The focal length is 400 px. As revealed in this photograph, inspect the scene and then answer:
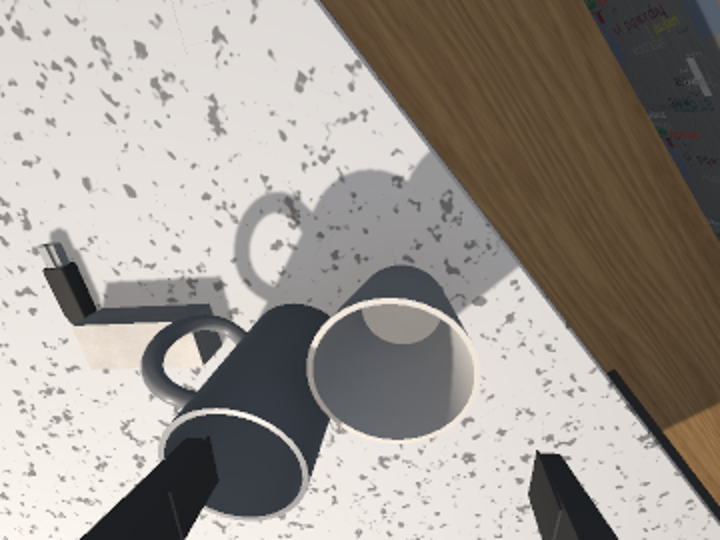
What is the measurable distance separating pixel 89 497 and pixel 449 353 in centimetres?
38.5

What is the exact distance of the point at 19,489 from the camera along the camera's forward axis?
0.399 metres

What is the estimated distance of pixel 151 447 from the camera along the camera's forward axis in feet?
1.163

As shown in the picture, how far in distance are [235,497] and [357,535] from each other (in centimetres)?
20.5

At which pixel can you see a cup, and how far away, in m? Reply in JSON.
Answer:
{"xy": [395, 361], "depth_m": 0.262}

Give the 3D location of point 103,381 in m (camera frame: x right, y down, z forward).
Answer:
(-0.202, 0.091, 0.335)

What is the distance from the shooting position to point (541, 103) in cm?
79.1

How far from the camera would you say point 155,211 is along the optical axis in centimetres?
27.8

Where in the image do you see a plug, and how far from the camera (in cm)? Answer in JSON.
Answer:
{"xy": [67, 283], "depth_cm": 29.2}

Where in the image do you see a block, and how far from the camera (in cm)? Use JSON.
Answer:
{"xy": [135, 329], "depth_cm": 27.8}

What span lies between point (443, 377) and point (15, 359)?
339mm

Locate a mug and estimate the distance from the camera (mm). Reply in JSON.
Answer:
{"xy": [257, 395], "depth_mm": 190}

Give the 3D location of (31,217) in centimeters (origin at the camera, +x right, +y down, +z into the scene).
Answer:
(-21.4, -3.2, 29.3)

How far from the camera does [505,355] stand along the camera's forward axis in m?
0.272

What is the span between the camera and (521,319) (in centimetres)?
26.1

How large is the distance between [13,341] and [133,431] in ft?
0.366

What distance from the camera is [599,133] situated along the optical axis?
2.585ft

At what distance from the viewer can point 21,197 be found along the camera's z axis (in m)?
0.289
